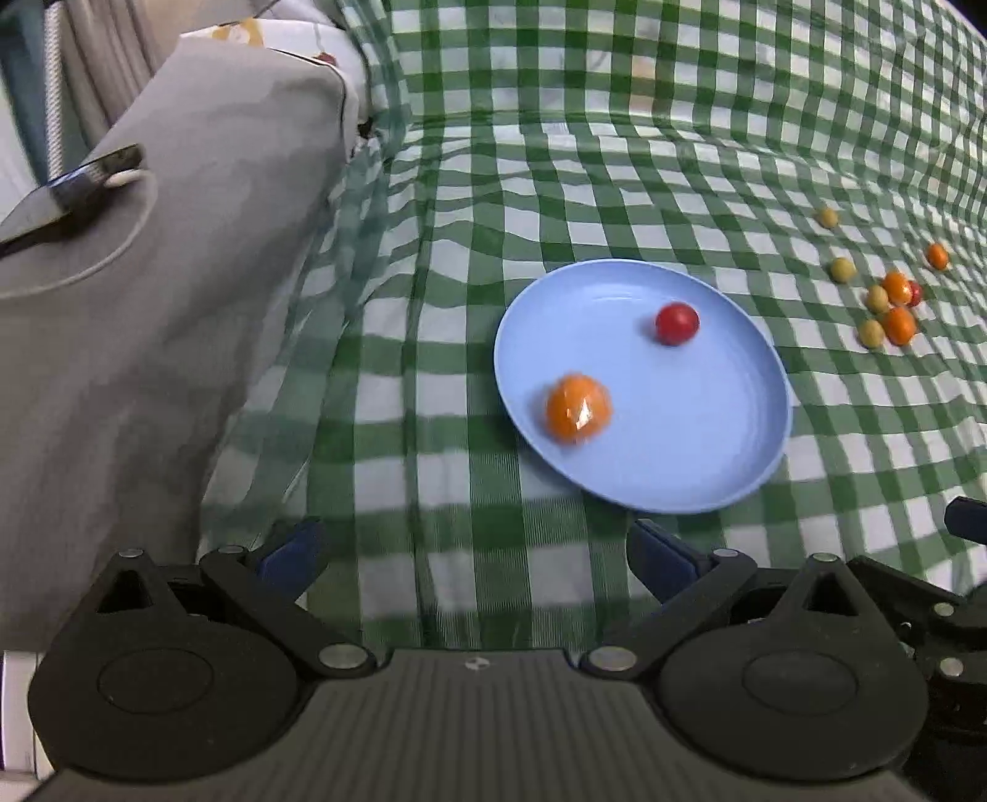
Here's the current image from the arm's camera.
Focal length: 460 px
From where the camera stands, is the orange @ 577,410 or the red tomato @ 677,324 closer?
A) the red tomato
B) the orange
B
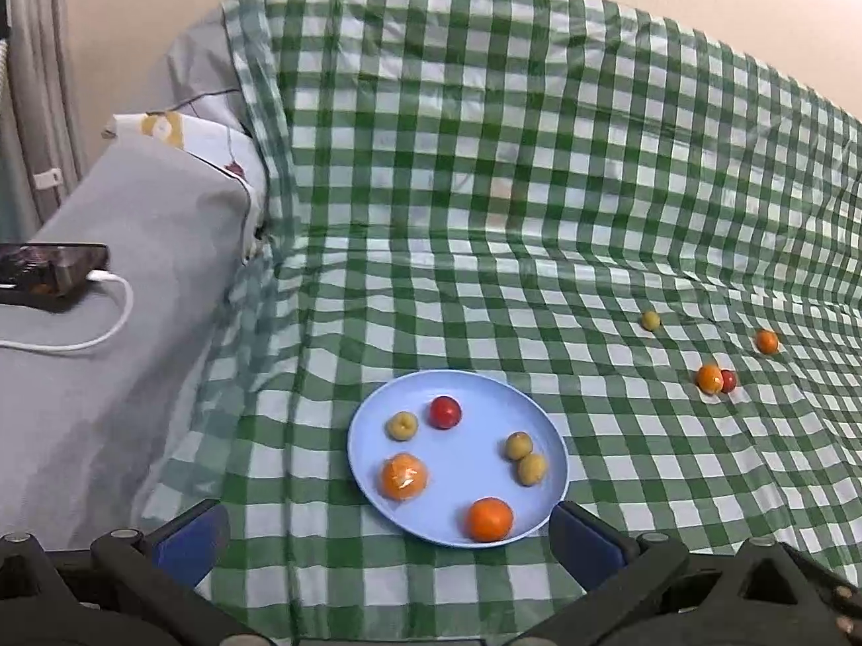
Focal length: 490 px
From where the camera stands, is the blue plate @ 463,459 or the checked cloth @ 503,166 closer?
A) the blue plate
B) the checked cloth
A
